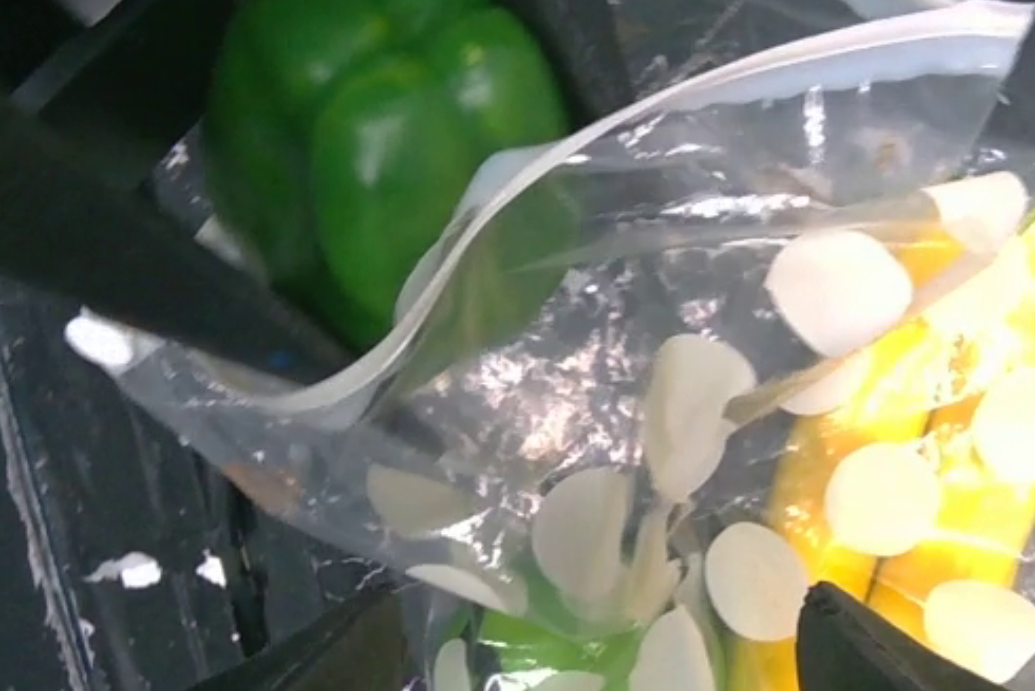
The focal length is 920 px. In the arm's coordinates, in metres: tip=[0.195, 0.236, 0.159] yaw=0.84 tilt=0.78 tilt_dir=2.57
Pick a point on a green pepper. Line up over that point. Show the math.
Green pepper: pixel (381, 83)
Going straight down, the gripper lands at: (606, 538)
Offset right in the image ≈ -0.029 m
Offset up in the image ≈ 0.080 m
Image right, in the arm's axes = (cos(yaw), sin(yaw)) = (cos(0.84), sin(0.84)) = (0.667, 0.745)
Image up, in the arm's axes = (-sin(yaw), cos(yaw)) = (-0.745, 0.667)
Move = offset right * image right + offset up * image up = -0.029 * (0.667, 0.745) + 0.080 * (-0.745, 0.667) = (-0.079, 0.032) m
New position = tip + move = (0.195, 0.236) + (-0.079, 0.032) = (0.116, 0.268) m
Distance to move = sqrt((-0.079)^2 + 0.032^2) = 0.085 m
Lined up before moving (within 0.02 m)? 0.085 >= 0.02, so no
